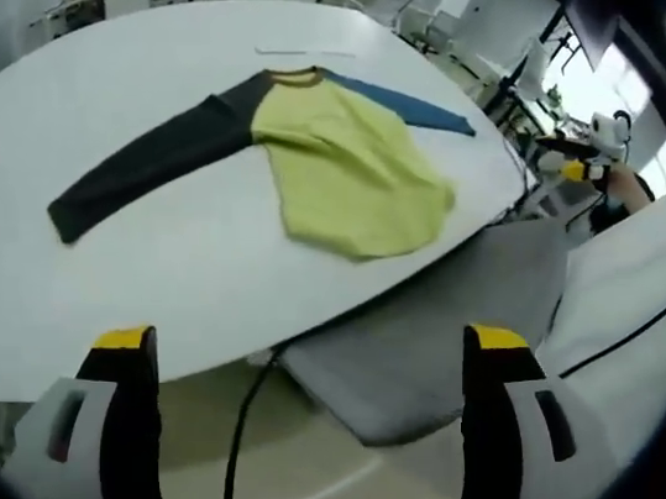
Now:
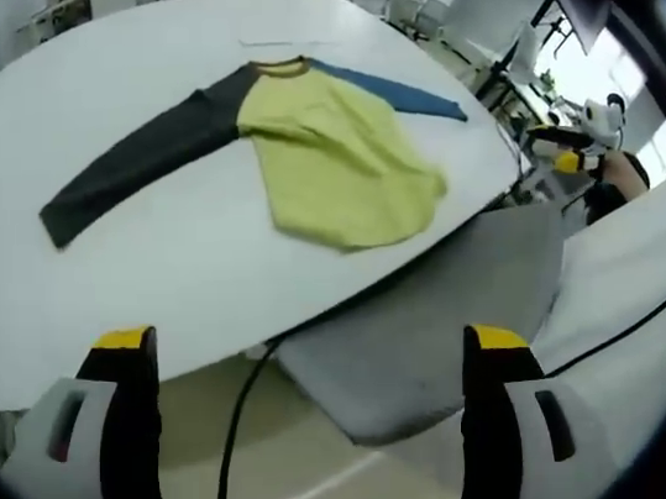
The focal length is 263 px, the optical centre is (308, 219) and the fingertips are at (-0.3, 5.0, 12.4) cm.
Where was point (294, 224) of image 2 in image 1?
[305, 232]
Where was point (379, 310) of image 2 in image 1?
[387, 319]
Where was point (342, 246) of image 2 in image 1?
[353, 255]
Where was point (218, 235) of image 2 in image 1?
[229, 239]
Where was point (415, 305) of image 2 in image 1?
[422, 315]
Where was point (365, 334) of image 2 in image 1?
[372, 342]
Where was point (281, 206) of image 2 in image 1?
[292, 214]
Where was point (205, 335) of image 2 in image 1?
[210, 339]
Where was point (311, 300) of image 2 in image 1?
[319, 307]
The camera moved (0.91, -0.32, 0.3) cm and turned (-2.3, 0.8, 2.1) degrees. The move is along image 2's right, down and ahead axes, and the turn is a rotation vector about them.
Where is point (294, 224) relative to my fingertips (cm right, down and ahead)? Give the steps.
Same point in image 1: (305, 232)
Lens distortion: small
With the camera's turn undone = (305, 232) rotated by (2.3, -0.8, -2.1) degrees = (302, 222)
Shift in x = 302 − 294 = 8 px, too small to triangulate
Depth ≈ 30.7 cm
Right of the camera = (x − centre x) × depth ÷ focal length = (294 − 308) × 30.7 ÷ 263 = -1.6 cm
Down from the camera = (y − centre y) × depth ÷ focal length = (224 − 219) × 30.7 ÷ 263 = 0.6 cm
From the fingertips = (right, down, depth) − fingertips = (-1.6, 0.6, 30.7) − (-0.3, 5.0, 12.4) = (-1.3, -4.4, 18.3) cm
Between the fingers? no
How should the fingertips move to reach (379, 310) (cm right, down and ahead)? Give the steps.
Same point in image 1: (387, 319)
Lens distortion: small
With the camera's turn undone = (387, 319) rotated by (2.3, -0.8, -2.1) degrees = (385, 304)
Shift in x = 385 − 379 = 6 px, too small to triangulate
Depth ≈ 29.7 cm
Right of the camera ≈ 8.7 cm
Down from the camera ≈ 11.1 cm
From the fingertips = (right, down, depth) − fingertips = (8.7, 11.1, 29.7) − (-0.3, 5.0, 12.4) = (9.0, 6.1, 17.3) cm
Between the fingers? no
